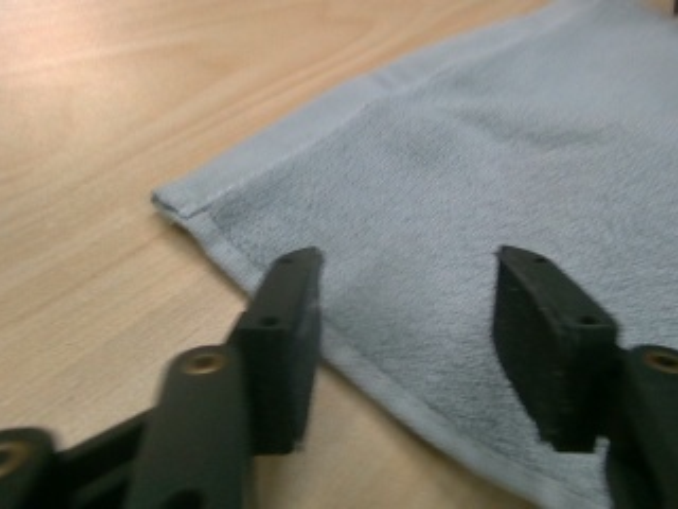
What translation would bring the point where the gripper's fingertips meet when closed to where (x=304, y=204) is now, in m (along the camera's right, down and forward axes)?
(-0.027, -0.023, 0.030)

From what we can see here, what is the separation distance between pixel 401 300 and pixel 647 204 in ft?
0.388

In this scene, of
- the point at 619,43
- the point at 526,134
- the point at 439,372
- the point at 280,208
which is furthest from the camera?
the point at 619,43

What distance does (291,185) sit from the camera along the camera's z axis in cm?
14.6

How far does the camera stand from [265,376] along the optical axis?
0.072 m

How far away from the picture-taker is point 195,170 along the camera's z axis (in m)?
0.150

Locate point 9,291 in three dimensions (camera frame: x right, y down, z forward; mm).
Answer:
(-81, 9, 117)

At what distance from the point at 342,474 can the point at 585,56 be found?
28.3cm

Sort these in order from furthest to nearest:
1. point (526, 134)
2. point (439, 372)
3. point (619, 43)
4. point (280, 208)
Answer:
point (619, 43)
point (526, 134)
point (280, 208)
point (439, 372)

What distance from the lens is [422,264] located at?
13.4 centimetres

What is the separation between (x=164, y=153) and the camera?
15.2 cm

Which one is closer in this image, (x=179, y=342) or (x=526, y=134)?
(x=179, y=342)

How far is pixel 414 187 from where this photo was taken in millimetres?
162

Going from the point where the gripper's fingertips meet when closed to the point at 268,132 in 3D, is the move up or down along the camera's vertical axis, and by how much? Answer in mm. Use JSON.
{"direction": "up", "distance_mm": 51}

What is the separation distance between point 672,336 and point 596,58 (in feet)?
0.687

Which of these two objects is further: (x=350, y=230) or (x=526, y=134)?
(x=526, y=134)

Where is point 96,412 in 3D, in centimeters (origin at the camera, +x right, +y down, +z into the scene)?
(-5.6, 3.6, 10.8)

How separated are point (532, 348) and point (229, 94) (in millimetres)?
143

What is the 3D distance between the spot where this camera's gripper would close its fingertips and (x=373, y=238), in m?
0.029

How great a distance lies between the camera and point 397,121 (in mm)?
178

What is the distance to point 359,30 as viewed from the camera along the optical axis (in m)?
0.220

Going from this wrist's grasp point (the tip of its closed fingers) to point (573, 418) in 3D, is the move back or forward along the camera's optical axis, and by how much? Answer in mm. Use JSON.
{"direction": "back", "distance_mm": 42}

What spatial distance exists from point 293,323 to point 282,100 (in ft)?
0.422

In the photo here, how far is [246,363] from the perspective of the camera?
0.234ft

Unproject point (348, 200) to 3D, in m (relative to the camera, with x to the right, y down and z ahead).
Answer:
(0.003, -0.017, 0.149)

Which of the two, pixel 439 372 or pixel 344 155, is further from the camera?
pixel 344 155

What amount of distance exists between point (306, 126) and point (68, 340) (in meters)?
0.102
